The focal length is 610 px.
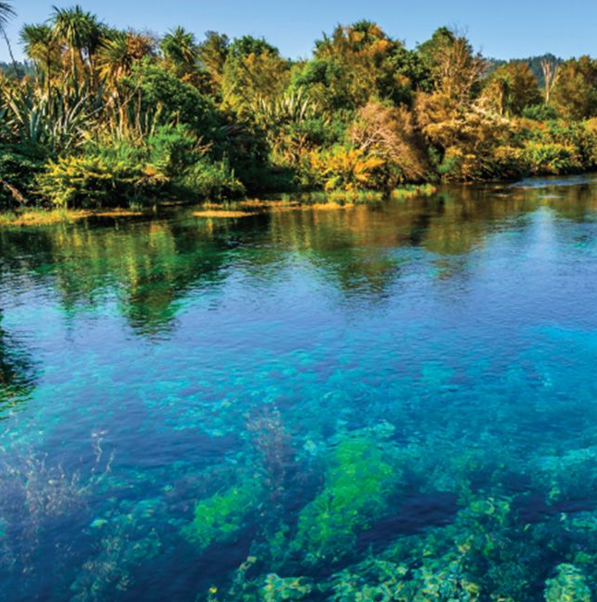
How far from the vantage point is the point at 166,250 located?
22255 millimetres

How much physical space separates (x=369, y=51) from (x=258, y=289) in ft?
147

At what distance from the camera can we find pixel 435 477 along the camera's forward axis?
24.9 ft

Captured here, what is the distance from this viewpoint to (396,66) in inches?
2264

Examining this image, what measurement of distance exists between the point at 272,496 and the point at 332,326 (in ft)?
21.0

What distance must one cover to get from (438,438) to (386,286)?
27.3 ft

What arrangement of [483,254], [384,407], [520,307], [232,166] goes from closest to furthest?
[384,407]
[520,307]
[483,254]
[232,166]

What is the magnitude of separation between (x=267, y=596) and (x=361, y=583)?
2.94 ft

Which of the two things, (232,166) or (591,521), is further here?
(232,166)

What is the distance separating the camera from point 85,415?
9.45m

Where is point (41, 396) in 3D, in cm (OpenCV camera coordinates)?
(-426, 158, 1007)

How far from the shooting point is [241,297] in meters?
15.8

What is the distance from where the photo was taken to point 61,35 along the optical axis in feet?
132

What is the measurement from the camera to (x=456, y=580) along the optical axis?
5.81 meters

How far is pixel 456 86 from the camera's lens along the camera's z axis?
56782 mm

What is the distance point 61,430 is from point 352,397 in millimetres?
4462

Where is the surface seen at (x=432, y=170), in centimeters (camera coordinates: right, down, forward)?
(1136, -1110, 5124)

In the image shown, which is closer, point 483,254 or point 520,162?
point 483,254

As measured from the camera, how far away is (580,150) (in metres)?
64.6

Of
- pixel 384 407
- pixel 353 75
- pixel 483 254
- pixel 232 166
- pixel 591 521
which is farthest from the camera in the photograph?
pixel 353 75

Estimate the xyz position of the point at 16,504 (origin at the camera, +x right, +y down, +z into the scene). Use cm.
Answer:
(-333, 239, 721)

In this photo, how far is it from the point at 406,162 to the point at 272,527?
43.7 m

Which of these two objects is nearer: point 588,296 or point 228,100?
point 588,296
